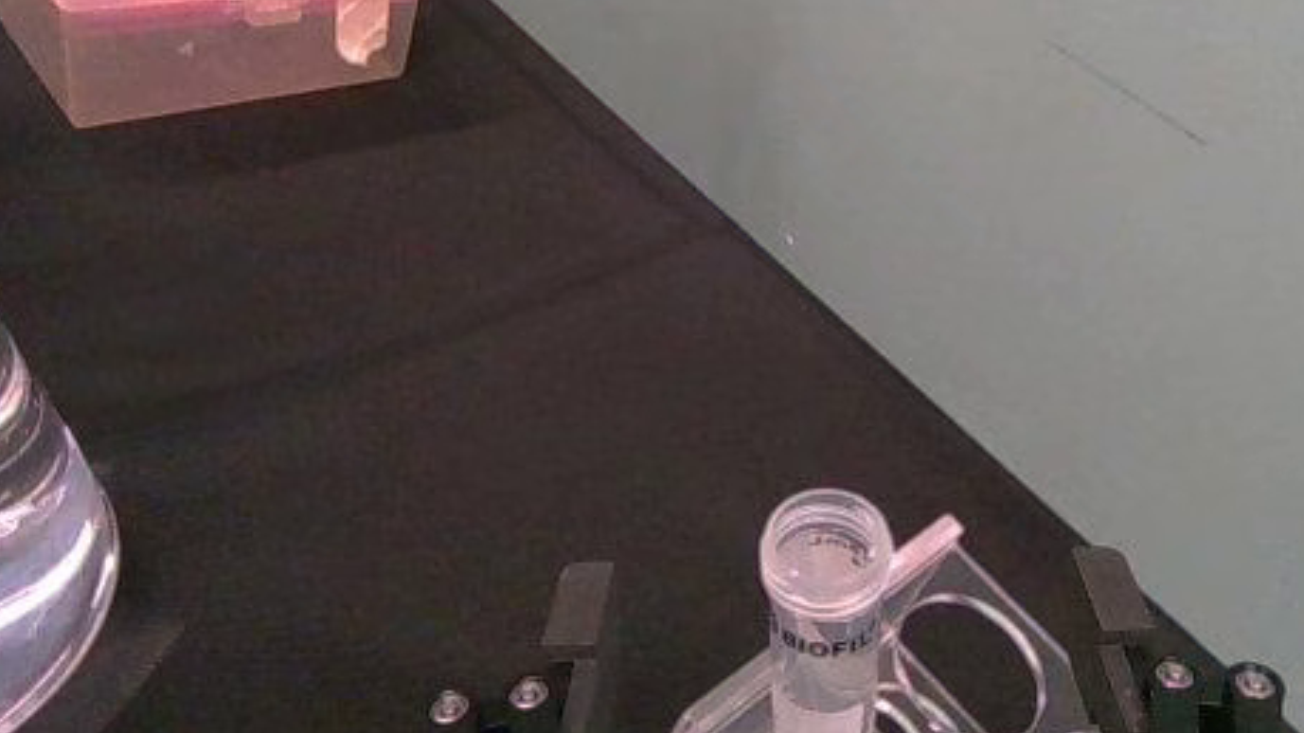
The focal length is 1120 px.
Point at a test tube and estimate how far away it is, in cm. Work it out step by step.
Position in the image: (828, 546)
Endpoints: (771, 654), (879, 654)
Size in pixels = 879 - 771 = 108 px
Physical size ~ 1.5 cm
Depth = focal length * physical size / size in pixels = 1120 * 1.5 / 108 = 15.6 cm
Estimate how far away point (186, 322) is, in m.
0.301
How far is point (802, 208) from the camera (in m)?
0.892
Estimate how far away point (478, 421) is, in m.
0.308
